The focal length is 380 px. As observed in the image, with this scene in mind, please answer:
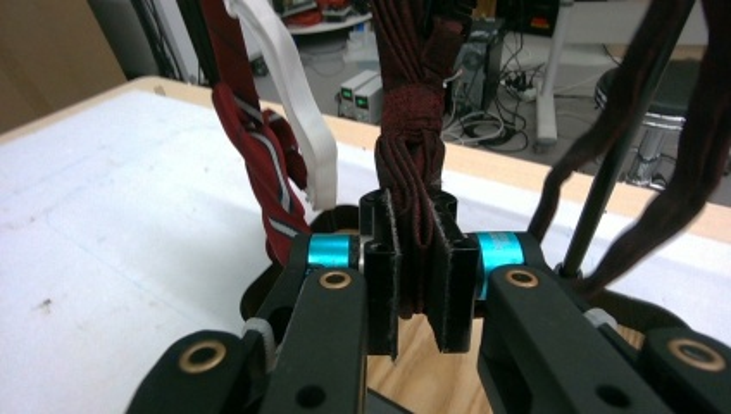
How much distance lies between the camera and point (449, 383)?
177 millimetres

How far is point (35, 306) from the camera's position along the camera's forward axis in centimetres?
24.5

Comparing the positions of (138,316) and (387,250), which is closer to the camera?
(387,250)

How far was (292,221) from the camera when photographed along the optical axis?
0.545 ft

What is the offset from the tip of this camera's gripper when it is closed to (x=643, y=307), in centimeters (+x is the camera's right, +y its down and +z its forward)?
(12.7, 4.3, 6.9)

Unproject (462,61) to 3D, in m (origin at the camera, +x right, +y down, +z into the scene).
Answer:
(0.394, -0.586, 1.510)

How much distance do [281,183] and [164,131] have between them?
1.109 ft

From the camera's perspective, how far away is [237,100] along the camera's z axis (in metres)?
0.137

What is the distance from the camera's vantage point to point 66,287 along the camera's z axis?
0.835 feet

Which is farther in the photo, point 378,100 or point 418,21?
point 378,100

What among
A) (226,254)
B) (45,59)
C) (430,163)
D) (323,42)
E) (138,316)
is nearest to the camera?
(430,163)

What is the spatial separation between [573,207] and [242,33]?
0.803 ft

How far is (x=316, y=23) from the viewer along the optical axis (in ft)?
8.317

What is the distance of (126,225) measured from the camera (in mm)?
300

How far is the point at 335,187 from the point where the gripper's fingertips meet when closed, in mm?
59

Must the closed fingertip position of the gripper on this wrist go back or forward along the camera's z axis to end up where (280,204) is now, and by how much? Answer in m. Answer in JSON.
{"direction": "forward", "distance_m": 0.048}

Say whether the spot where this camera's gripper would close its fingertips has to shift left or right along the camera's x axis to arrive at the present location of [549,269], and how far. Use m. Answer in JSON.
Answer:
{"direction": "right", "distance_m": 0.031}

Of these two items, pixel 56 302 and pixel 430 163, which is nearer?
pixel 430 163

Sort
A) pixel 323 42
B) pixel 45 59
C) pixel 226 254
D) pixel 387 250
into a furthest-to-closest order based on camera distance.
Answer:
pixel 323 42
pixel 45 59
pixel 226 254
pixel 387 250

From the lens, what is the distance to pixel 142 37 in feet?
5.913

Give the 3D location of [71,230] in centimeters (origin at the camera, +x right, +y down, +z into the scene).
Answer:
(-23.8, 1.9, 30.1)

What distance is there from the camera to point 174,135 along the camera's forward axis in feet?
1.349

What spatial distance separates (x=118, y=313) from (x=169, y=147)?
21.0 centimetres

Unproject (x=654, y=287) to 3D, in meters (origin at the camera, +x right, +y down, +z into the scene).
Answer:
(0.167, 0.047, 0.214)

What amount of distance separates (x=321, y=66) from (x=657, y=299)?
2.394 meters

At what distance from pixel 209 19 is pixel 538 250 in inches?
5.44
